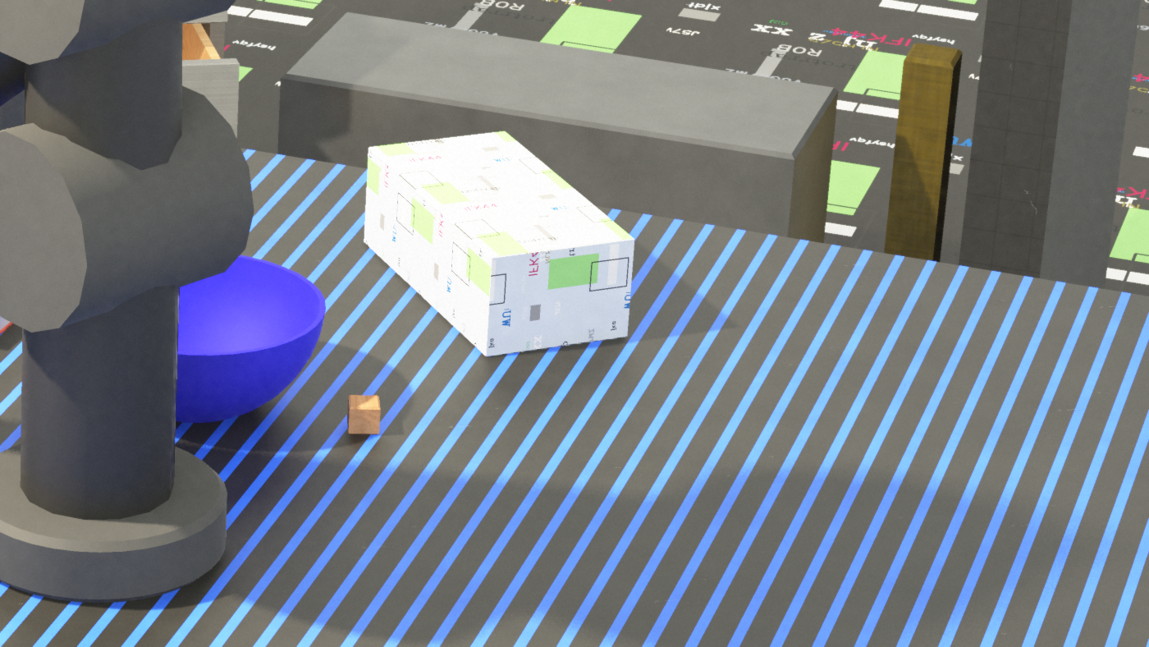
Is the spot at pixel 11,539 nearer the camera than the spot at pixel 584,181, or is it the reverse? Tell me briefly.
That's the spot at pixel 11,539.
quick check: the spot at pixel 486,156 or the spot at pixel 334,40 closer to cam? Tell me briefly.
The spot at pixel 486,156 is nearer.
Distance of the block located at 363,415 from the lens? Give it in feet. No need to be exact. Tell me briefly.
Looks like 8 ft.
From where the camera sits, does the spot at pixel 454,207 lie nearer than the spot at pixel 98,575? (Y/N)
N
Is the gap between the camera and the box located at 498,243 smaller than 10 ft? (Y/N)
Y
What's the depth to the spot at pixel 799,533? Give it in feet. No need to be exact. Tell me briefly.
It's roughly 8 ft from the lens.
Please give distance of the spot at pixel 11,539 from the block located at 363,415. Give it in feet. No need to be exact. Tell me briefly.
They're about 1 ft apart.
